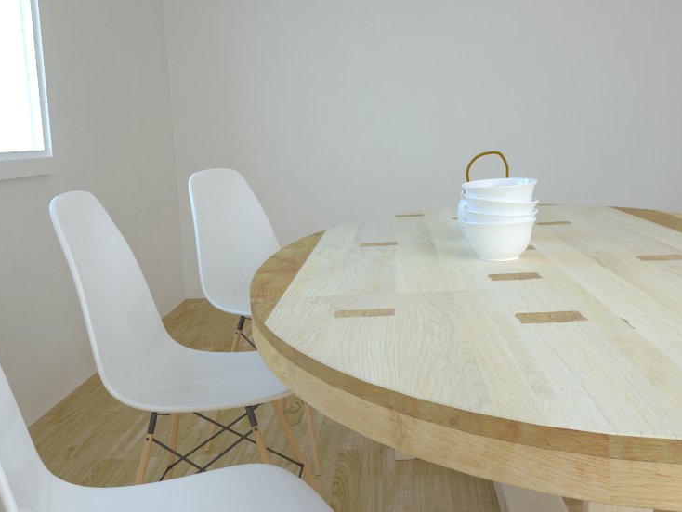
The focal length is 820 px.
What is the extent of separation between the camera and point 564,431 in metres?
0.74

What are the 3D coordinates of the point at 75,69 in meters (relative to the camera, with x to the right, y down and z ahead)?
(-1.15, -0.81, 3.60)

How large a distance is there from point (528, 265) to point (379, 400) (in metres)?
0.77

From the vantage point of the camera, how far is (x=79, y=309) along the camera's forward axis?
3547 millimetres

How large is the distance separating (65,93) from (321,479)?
2025 millimetres

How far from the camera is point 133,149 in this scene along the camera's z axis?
4.34 m

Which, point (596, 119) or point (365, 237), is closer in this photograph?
point (365, 237)

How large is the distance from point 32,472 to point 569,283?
2.89 ft

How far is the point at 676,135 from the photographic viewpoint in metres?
4.94

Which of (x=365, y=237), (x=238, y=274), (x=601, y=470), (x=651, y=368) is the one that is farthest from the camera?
(x=238, y=274)

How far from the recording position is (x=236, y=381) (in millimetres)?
1896

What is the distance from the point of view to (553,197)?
5048 millimetres

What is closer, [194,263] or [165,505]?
[165,505]

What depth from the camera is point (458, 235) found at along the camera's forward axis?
6.79 feet

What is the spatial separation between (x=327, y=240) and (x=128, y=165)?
2424 millimetres

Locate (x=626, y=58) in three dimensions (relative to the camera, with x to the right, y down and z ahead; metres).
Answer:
(1.73, -1.20, 4.89)

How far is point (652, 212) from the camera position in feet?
7.68

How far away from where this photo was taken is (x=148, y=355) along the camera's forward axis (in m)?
1.96

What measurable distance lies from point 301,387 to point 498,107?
4.20m

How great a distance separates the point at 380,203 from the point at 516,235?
3.52 m

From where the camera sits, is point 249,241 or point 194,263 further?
point 194,263

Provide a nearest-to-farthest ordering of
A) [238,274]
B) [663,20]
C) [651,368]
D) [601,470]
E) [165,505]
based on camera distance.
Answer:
1. [601,470]
2. [651,368]
3. [165,505]
4. [238,274]
5. [663,20]

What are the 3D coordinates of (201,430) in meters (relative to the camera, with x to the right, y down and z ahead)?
(-0.48, 0.60, 2.89)
